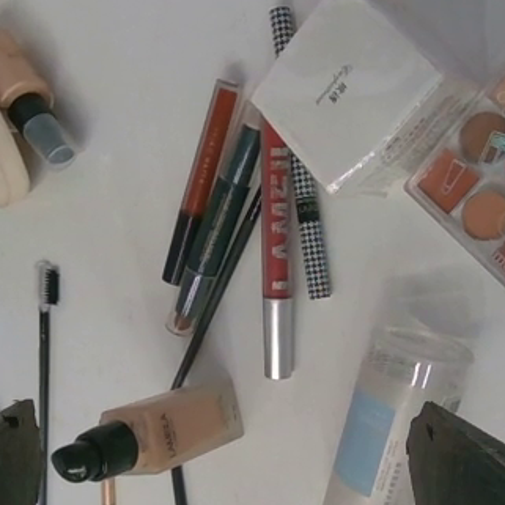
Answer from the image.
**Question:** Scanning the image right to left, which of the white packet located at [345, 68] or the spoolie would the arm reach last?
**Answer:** the spoolie

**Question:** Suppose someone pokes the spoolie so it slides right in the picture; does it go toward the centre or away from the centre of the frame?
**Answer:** toward the centre

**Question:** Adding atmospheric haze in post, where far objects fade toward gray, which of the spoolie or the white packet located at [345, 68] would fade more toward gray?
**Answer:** the spoolie

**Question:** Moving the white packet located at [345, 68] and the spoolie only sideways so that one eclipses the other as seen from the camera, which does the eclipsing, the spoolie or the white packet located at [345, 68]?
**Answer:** the white packet

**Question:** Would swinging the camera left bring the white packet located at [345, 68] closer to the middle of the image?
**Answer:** no

